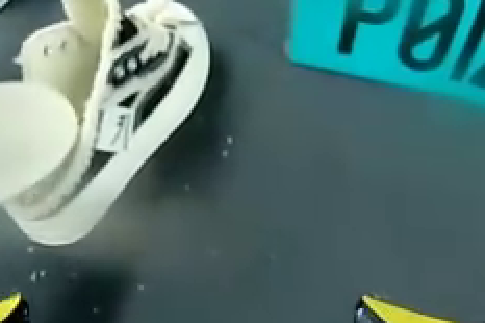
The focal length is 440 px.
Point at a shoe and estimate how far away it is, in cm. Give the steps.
Position in the image: (132, 69)
Edges: (22, 54), (149, 155)
Span in the image = sqrt((149 - 22)^2 + (155 - 54)^2) = 162 px
True span ≈ 13.1 cm
Distance from the camera = focal length * true span / span in the image = 440 * 13.1 / 162 = 35.6 cm
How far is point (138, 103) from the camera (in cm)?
33.5
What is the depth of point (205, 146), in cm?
37.5
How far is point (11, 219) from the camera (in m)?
0.340
